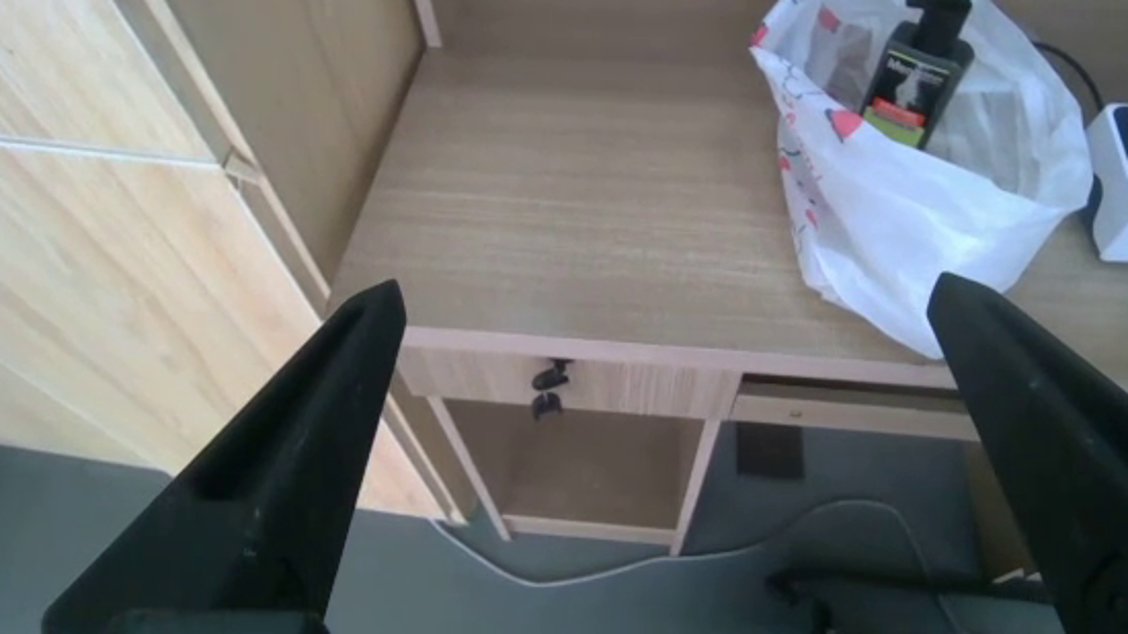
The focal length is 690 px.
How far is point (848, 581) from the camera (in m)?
1.042
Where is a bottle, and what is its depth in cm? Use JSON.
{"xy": [925, 58], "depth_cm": 49.5}
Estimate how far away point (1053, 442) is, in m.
0.096
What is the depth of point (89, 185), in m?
0.464
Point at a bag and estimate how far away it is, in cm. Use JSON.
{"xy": [909, 214], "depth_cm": 41.6}
